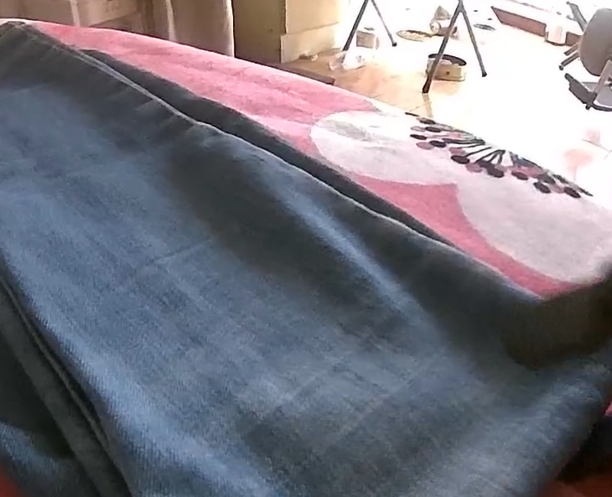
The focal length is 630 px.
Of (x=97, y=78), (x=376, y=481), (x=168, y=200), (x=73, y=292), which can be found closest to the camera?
(x=376, y=481)

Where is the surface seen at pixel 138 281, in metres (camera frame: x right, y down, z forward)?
(-0.061, 0.011, 0.228)

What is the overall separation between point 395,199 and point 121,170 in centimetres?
13.2

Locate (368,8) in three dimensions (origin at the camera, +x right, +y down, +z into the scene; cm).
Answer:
(23.4, -83.9, 207.8)

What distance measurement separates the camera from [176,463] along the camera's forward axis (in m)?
0.152

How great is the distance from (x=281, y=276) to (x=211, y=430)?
82 mm

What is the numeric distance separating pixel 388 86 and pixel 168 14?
0.689 metres

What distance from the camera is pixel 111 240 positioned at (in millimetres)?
247

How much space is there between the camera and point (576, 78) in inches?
72.86

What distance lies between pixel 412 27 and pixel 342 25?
1.347 ft

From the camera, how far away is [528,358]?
204mm

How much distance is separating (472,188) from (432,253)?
92 mm

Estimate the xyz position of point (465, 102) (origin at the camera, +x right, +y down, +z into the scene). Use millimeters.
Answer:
(495, -464, 1881)

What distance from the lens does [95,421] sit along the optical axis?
163 millimetres

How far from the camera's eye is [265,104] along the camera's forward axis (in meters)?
0.403

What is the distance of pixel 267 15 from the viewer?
6.028 feet

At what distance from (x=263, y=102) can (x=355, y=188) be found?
0.144 m

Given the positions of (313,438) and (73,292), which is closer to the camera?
(313,438)

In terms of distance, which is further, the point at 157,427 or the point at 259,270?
the point at 259,270

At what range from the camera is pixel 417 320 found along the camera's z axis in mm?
221

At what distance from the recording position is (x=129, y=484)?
145 mm

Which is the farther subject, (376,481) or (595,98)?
(595,98)

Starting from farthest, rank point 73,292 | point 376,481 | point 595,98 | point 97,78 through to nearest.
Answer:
point 595,98 > point 97,78 > point 73,292 > point 376,481
